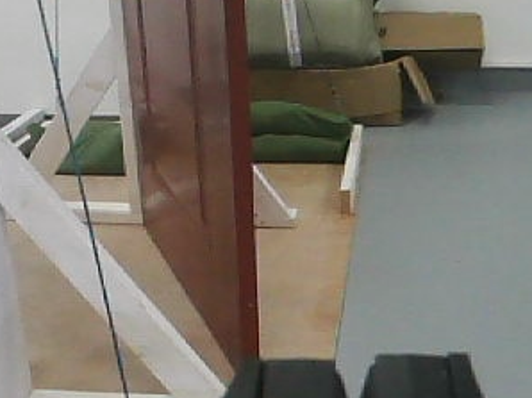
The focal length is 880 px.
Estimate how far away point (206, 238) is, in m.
1.832
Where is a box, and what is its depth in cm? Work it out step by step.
Location: (443, 40)
Edges: (430, 13), (430, 70)
Span in pixels = 70 - 13 = 57 px
Real span: about 23.0 cm
Distance = focal length * real span / span in pixels = 880 * 23.0 / 57 = 355.1 cm
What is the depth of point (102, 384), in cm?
173.5
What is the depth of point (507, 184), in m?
2.813
